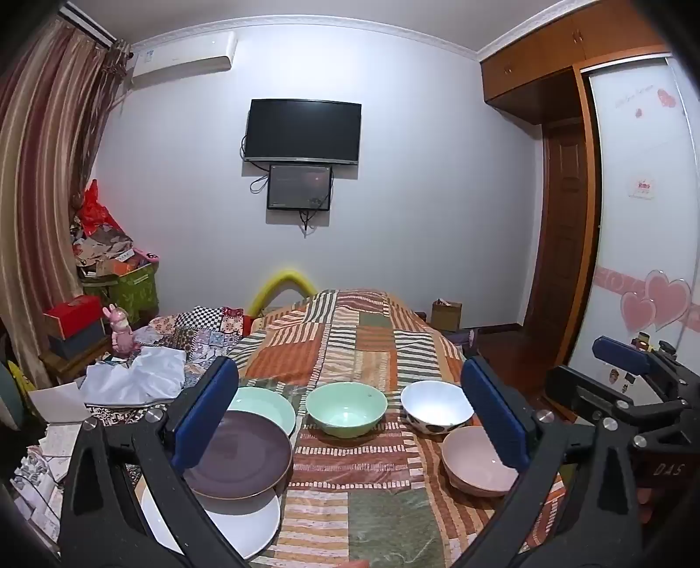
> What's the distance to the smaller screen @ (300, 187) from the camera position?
around 1.56 m
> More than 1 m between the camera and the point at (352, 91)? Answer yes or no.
yes
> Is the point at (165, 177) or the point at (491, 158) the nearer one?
the point at (165, 177)
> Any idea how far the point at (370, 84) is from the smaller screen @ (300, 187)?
around 0.93 m
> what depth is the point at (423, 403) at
around 0.49 m
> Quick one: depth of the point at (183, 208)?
around 1.51 m
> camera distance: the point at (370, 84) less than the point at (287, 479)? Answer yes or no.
no
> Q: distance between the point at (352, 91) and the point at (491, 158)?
around 1.21 m
